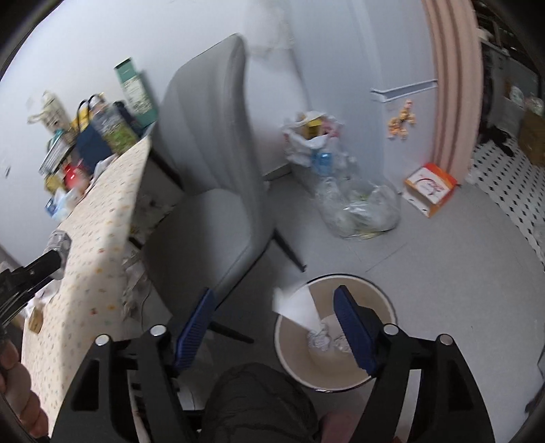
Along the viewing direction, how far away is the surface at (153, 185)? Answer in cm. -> 104.8cm.
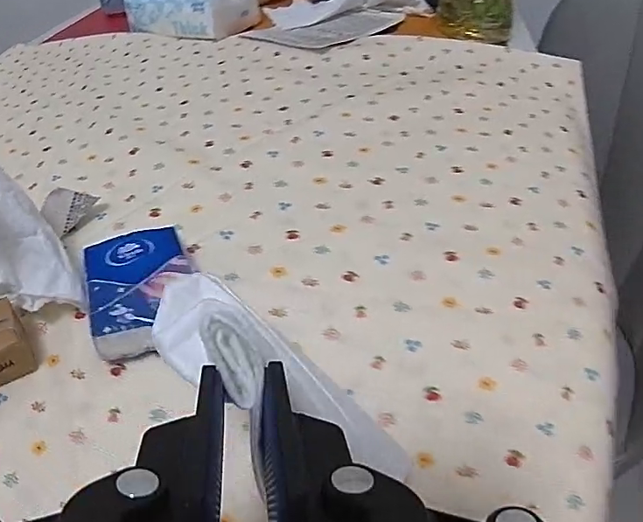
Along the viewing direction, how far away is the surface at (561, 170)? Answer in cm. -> 35.2cm.
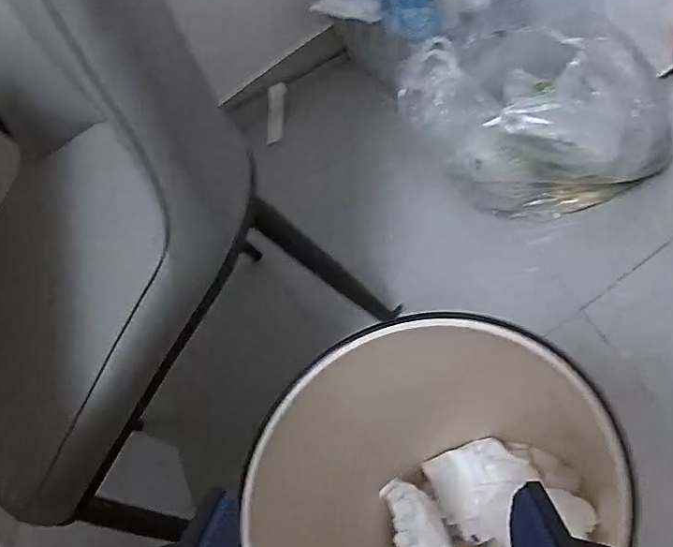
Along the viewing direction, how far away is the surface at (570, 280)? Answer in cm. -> 75.6cm.
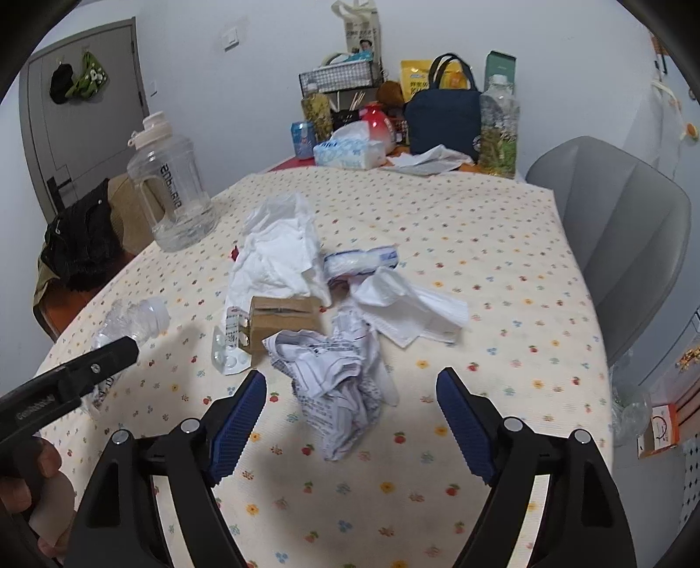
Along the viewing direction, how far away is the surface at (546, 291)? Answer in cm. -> 21.5cm.
